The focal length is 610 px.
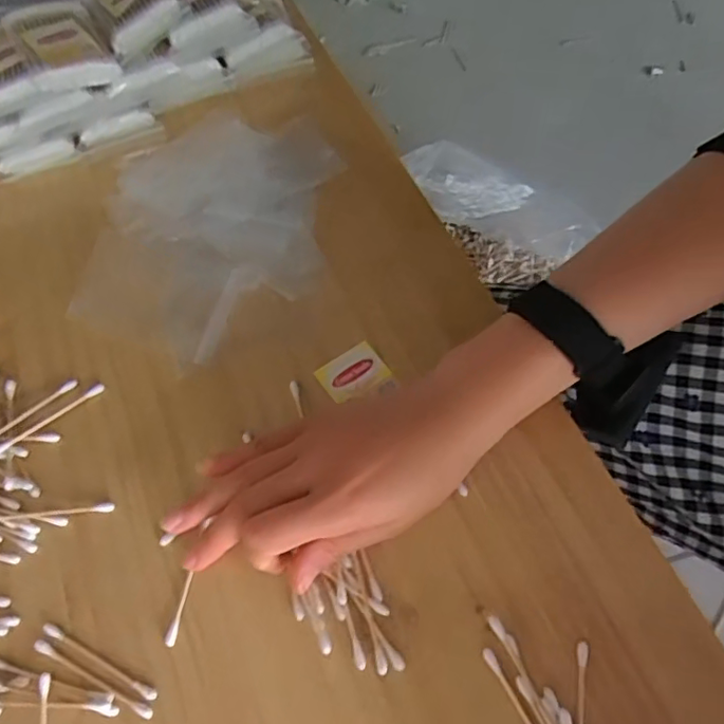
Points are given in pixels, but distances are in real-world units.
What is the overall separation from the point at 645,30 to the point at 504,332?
4.909 ft

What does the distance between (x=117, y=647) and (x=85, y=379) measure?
160 mm

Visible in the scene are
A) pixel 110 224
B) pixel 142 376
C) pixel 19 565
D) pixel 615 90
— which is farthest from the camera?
pixel 615 90

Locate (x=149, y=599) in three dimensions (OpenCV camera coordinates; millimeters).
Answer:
(-112, 125, 318)

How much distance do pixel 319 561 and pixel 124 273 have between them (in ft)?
0.77

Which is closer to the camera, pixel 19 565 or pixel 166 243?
pixel 19 565

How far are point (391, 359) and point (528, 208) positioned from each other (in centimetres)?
70.0

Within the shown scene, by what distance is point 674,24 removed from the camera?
1.41 metres

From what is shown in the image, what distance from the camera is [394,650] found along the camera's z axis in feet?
0.98

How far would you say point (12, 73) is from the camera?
42.8 centimetres

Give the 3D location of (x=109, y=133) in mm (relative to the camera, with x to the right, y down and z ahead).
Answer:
(-199, -180, 480)

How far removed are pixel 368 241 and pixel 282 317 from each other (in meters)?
0.08

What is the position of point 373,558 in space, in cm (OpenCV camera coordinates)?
(0.6, 10.4, 32.1)

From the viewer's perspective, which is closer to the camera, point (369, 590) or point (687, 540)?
point (369, 590)

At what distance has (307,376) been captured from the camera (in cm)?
37.3

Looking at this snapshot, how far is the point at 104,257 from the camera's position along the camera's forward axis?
410 millimetres

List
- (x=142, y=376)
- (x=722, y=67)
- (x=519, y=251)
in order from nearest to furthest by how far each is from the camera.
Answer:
(x=142, y=376), (x=519, y=251), (x=722, y=67)

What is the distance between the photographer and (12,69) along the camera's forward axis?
0.43 meters

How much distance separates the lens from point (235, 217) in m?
0.42

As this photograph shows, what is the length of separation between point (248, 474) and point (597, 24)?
61.24 inches

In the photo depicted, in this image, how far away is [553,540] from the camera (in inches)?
12.88

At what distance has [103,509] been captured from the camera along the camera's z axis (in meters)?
0.34
